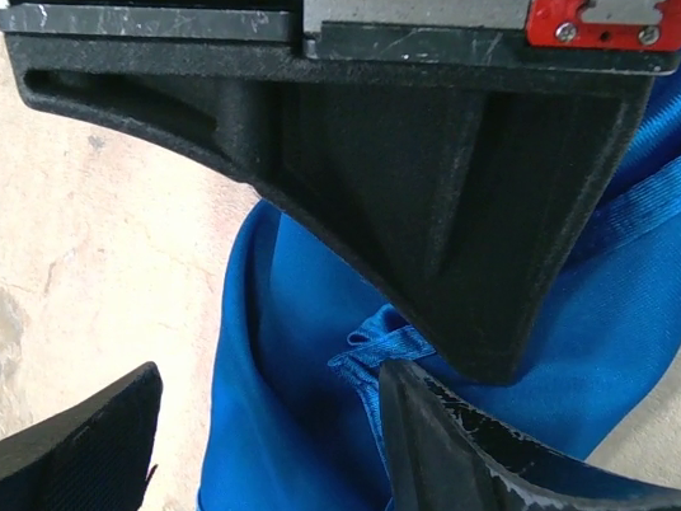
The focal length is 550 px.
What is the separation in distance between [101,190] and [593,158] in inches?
7.81

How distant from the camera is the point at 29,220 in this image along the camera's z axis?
0.253 metres

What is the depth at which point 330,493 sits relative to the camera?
0.491ft

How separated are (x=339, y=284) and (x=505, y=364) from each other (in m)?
0.051

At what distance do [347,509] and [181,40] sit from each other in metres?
0.125

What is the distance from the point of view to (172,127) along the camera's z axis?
9.2 cm

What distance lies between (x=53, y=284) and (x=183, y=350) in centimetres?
8.5

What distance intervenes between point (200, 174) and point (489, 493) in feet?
0.515

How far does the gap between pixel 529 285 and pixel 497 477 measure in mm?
48

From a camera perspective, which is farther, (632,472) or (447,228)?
(632,472)

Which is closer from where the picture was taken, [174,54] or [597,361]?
[174,54]

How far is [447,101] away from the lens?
0.089m

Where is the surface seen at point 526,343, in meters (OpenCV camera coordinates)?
(0.042, 0.020, 0.124)

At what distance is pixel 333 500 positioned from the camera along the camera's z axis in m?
0.149

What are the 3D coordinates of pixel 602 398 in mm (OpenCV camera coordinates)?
(61, 33, 129)

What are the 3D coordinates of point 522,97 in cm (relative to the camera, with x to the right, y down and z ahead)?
(3.0, -2.6, 9.2)

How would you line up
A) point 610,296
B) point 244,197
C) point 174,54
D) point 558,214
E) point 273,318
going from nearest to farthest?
point 174,54 < point 558,214 < point 610,296 < point 273,318 < point 244,197

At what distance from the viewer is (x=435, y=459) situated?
106 mm

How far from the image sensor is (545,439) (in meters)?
0.133

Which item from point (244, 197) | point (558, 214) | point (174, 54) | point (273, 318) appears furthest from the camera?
point (244, 197)

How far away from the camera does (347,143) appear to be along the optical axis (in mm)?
100

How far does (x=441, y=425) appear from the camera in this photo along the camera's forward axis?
10.3 centimetres

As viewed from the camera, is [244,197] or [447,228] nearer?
[447,228]
